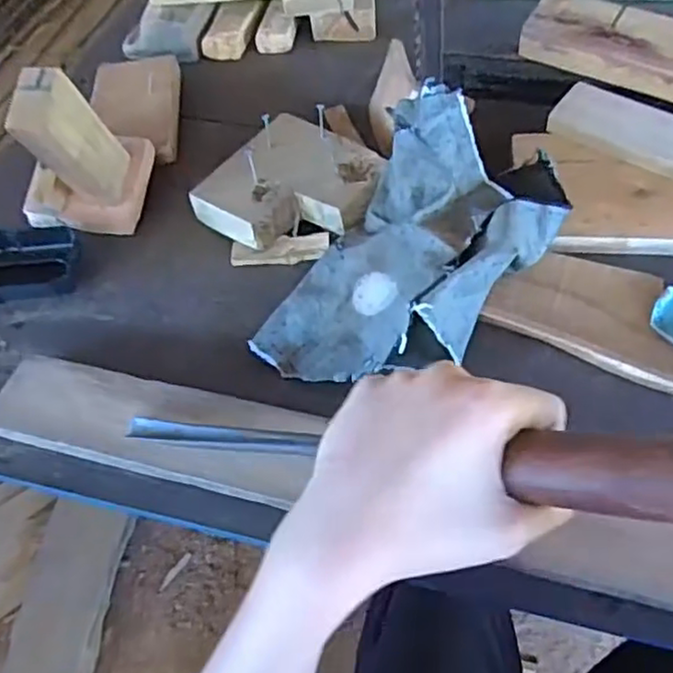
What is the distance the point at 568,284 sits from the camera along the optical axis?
40.7 centimetres

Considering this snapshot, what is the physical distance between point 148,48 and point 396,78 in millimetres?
242

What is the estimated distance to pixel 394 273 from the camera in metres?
0.404

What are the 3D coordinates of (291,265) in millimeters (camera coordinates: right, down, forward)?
(-30, -49, 461)

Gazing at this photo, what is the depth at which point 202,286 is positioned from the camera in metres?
0.456

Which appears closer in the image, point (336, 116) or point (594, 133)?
point (594, 133)

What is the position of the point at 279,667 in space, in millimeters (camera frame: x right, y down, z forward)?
(-22, 129, 262)

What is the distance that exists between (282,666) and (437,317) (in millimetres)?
195

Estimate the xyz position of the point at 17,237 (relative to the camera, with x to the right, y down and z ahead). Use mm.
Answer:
(-214, -67, 464)

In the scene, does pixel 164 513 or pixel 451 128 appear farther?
pixel 451 128

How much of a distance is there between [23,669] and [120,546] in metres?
0.206

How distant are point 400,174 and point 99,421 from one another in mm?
235

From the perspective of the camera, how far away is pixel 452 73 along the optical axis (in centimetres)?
53.0

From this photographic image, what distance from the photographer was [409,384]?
0.867ft

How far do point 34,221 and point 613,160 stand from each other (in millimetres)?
419

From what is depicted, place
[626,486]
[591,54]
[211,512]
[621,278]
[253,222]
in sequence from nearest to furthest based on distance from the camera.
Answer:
[626,486]
[211,512]
[621,278]
[253,222]
[591,54]

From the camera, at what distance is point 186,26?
587 mm

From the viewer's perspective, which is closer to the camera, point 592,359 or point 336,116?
point 592,359

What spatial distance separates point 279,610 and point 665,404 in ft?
0.807

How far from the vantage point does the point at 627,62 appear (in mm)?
484

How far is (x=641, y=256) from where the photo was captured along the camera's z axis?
1.399 feet

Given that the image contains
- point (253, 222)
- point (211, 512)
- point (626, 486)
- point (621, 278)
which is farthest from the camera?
point (253, 222)

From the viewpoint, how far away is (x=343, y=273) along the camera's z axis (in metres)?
0.414
